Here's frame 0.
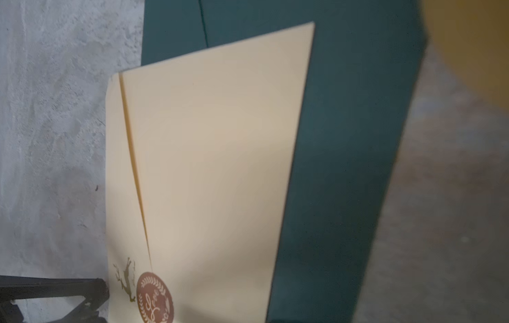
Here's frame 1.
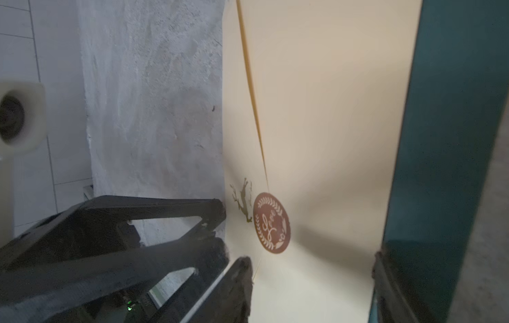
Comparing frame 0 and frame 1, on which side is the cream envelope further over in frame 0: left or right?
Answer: Left.
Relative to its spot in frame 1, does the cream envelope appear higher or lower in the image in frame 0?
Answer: Lower.
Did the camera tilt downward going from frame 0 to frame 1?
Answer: Yes.
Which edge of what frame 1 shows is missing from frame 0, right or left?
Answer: Left.
